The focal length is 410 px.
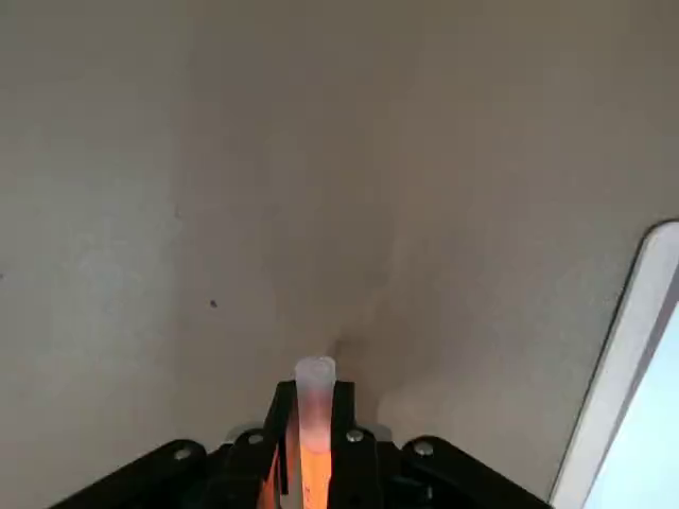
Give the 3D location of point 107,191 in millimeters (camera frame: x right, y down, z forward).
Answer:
(-98, -27, 171)

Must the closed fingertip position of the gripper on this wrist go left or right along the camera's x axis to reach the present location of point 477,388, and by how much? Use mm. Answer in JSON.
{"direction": "right", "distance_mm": 64}

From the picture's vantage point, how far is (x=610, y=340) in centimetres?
15.1

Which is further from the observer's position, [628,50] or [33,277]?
[33,277]

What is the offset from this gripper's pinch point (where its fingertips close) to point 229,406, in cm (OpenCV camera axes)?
(-4.2, 1.4, 3.0)

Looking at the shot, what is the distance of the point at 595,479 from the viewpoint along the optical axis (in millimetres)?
164

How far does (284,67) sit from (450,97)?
6.0cm

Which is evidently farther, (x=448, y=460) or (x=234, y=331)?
(x=234, y=331)

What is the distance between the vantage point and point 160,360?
18.6 cm

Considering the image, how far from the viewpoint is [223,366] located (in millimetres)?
181

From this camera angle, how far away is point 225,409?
18.6 cm

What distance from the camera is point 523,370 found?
160 millimetres

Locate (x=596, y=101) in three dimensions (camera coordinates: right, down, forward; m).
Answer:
(0.085, -0.052, 0.135)

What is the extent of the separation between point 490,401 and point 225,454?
0.352ft

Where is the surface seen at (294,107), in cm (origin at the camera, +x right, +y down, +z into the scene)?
(-1.7, -5.5, 15.2)

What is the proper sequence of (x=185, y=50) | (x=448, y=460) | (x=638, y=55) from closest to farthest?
1. (x=448, y=460)
2. (x=638, y=55)
3. (x=185, y=50)

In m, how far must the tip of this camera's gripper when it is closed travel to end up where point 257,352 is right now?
0.037

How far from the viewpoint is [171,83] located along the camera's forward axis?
15.7 cm

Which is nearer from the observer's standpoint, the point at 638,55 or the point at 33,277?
the point at 638,55

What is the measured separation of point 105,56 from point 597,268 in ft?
0.663

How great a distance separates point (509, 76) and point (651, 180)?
0.060 meters

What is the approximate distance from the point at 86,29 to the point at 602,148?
0.195m

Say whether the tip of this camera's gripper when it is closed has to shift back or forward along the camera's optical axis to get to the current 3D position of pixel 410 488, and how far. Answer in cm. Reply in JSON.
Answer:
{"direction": "back", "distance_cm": 5.7}

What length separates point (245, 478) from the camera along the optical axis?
0.085 meters

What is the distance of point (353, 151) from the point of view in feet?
0.497

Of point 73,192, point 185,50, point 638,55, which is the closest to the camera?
point 638,55

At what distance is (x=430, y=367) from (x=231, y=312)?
0.086 metres
